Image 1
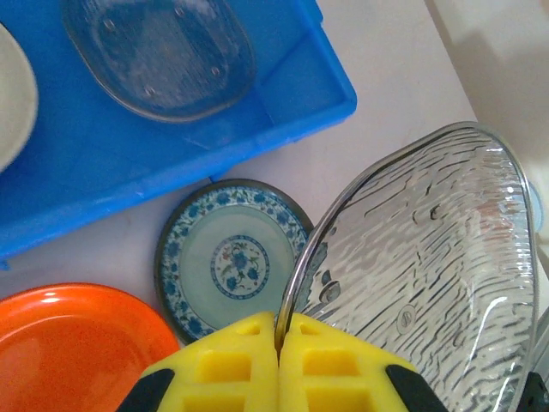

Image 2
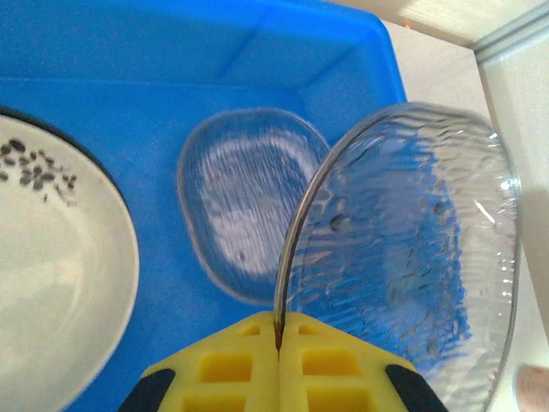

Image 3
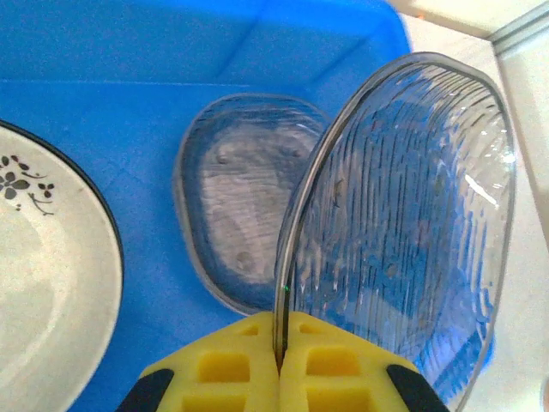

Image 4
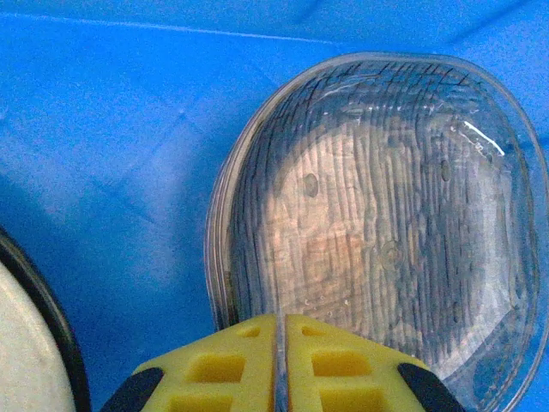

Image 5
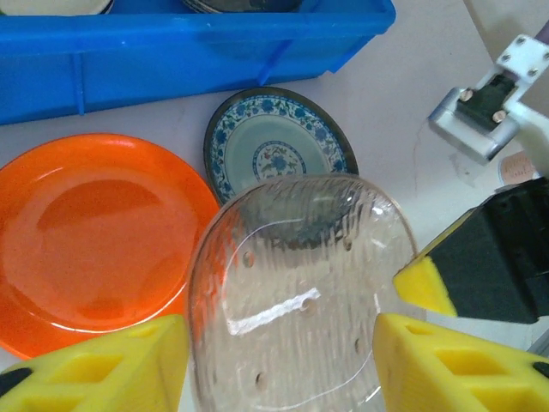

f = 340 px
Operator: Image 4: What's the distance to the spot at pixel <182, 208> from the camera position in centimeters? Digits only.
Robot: 11.2
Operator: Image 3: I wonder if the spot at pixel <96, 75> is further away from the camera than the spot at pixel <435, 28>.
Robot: no
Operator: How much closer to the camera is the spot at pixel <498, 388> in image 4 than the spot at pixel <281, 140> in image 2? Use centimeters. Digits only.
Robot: 12.9
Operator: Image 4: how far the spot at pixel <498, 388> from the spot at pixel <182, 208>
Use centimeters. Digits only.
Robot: 15.5
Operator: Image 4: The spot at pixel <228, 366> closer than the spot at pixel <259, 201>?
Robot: yes
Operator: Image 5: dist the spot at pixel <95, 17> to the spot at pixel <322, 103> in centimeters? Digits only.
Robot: 23.7
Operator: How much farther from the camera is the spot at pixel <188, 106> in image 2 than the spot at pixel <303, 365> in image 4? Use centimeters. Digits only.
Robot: 18.6
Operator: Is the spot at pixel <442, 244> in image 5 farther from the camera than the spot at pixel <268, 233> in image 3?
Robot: no
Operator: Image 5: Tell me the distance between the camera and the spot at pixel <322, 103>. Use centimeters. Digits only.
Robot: 35.6
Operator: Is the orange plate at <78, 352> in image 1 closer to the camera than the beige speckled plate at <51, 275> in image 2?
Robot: no
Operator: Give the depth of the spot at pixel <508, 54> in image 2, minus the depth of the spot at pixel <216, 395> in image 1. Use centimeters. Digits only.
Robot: 50.5
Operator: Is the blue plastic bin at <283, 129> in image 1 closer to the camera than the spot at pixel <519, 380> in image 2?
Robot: yes
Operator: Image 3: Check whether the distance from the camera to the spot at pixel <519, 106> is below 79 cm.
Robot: yes
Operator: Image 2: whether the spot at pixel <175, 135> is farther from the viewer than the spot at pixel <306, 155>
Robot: no
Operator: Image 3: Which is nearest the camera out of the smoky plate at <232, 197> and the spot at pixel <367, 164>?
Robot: spot at pixel <367, 164>
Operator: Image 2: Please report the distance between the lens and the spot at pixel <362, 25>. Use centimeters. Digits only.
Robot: 23.7
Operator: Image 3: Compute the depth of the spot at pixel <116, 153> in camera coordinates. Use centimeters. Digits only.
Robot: 20.4
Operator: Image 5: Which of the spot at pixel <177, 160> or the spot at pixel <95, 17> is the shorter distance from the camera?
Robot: spot at pixel <95, 17>
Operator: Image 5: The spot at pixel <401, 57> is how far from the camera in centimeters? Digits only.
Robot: 44.6
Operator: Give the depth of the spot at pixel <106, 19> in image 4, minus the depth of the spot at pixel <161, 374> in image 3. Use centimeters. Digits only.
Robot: 4.2
